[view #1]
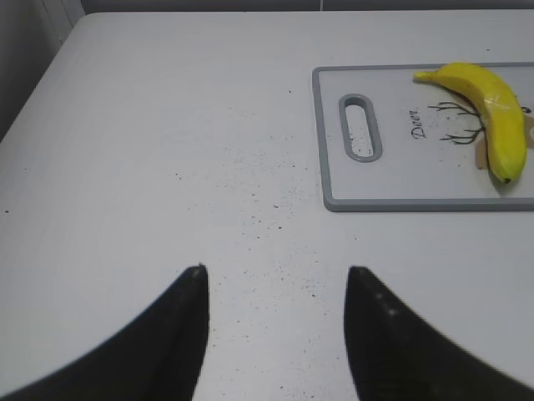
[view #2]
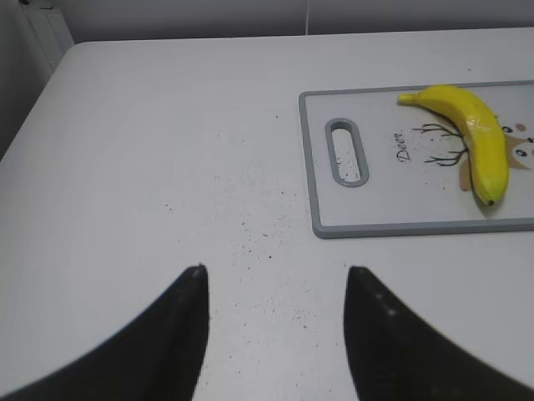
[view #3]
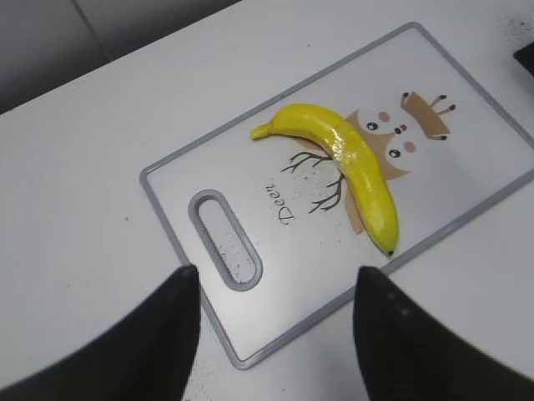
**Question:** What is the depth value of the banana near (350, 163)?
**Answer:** Approximately 39.4 cm.

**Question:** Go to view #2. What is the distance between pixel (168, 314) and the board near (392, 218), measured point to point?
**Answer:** Approximately 35.9 cm.

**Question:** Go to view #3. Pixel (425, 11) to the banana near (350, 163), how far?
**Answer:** Approximately 24.0 cm.

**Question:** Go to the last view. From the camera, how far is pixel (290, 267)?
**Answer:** Approximately 39.4 cm.

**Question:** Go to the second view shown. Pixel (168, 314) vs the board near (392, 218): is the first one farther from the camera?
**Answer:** No.

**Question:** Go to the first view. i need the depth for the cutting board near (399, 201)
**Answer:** Approximately 40.3 cm.

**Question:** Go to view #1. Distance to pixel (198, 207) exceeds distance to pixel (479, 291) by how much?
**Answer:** Approximately 6.3 cm.

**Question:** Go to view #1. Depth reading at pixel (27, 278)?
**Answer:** Approximately 36.9 cm.

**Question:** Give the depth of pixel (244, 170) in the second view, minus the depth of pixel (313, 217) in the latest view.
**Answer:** 6.7 cm.

